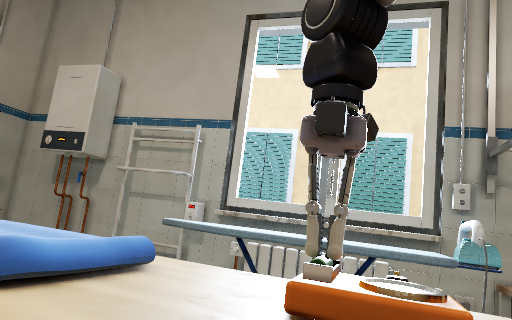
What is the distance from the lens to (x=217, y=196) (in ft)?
7.644

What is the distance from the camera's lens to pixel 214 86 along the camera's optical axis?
2502 mm

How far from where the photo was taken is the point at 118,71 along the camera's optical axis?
279.6cm

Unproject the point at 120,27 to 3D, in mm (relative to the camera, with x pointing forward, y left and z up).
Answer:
(2879, 1106, 1081)

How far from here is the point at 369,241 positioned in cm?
199.5

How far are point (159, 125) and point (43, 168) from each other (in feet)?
3.555

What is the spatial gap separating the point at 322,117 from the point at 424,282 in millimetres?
1931

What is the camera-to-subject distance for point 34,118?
2.971m

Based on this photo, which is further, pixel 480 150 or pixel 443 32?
pixel 443 32

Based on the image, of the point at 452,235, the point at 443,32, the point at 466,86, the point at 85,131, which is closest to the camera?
the point at 452,235

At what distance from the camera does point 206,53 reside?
2576 millimetres

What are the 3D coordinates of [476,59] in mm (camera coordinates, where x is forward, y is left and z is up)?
(2012, -1258, 573)

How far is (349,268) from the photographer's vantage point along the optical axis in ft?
6.182

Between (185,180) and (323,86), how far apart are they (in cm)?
220.2

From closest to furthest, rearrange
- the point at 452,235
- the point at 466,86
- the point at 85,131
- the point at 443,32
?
the point at 452,235, the point at 466,86, the point at 443,32, the point at 85,131

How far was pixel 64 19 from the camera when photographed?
3096 millimetres

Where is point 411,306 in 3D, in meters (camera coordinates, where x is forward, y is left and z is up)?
(0.227, -0.100, -0.094)

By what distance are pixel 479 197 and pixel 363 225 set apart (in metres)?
0.619

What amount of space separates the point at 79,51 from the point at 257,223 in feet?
6.973

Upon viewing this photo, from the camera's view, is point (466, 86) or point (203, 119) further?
point (203, 119)

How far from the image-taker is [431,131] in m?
2.023

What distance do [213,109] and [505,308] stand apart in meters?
1.991
